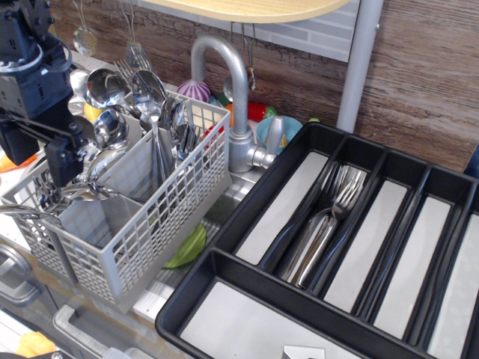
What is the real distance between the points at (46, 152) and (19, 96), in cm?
4.6
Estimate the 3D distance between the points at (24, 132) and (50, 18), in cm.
11.3
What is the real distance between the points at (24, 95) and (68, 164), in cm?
6.9
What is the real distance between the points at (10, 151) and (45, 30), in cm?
12.3
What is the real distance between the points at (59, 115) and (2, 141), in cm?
7.5
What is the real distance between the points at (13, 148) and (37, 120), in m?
0.07
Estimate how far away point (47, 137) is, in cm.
35.3
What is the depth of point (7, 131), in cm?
37.6
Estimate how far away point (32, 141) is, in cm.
40.6
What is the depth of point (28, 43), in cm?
30.9
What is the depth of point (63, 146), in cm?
34.3
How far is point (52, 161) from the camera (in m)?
0.35
